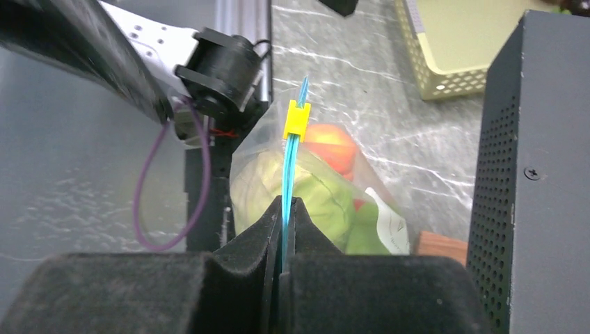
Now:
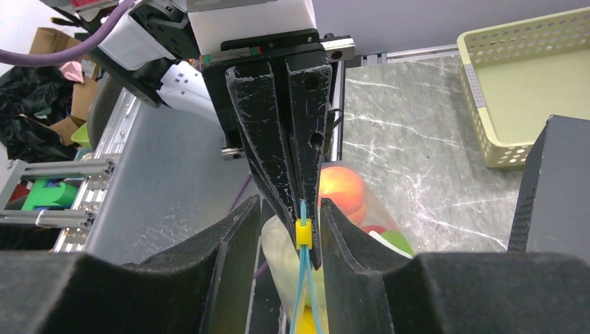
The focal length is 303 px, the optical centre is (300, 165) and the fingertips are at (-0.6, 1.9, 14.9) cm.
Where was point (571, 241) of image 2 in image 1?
[566, 152]
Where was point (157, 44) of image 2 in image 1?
out of view
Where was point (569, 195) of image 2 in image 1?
[555, 98]
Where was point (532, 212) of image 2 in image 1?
[518, 122]
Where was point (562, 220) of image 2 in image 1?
[551, 129]
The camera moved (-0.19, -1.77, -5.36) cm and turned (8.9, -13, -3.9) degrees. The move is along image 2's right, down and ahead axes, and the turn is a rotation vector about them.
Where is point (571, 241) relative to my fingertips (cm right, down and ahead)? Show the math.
Same point in image 1: (566, 152)
Lens distortion: small
With the camera's turn undone = (566, 152) rotated by (-8.9, 13, 3.9) degrees = (725, 229)
Disparity in x = 725 − 571 = 154 px
Pixels from centre = 725 − 300 = 425 px
Depth = (focal length × move right − pixels from centre × move ahead) ÷ disparity = (303 × (-0.19) − 425 × (-5.36)) ÷ 154 = (-57.57 − (-2278)) ÷ 154 = 2220.43 ÷ 154 = 14.4 cm
Right of the camera ≈ 13.1 cm
Down from the camera ≈ 3.7 cm
Offset = (right, down, depth) − fingertips = (13.1, 3.7, 14.4) − (-0.6, 1.9, 14.9) = (13.7, 1.8, -0.5) cm
Between the fingers? no
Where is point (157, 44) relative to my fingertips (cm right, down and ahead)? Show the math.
Same point in image 1: out of view, so can't triangulate
Depth ≈ 29.6 cm
Right of the camera ≈ -14.1 cm
Down from the camera ≈ -12.0 cm
Offset = (right, down, depth) − fingertips = (-14.1, -12.0, 29.6) − (-0.6, 1.9, 14.9) = (-13.5, -13.9, 14.7) cm
Between the fingers? no
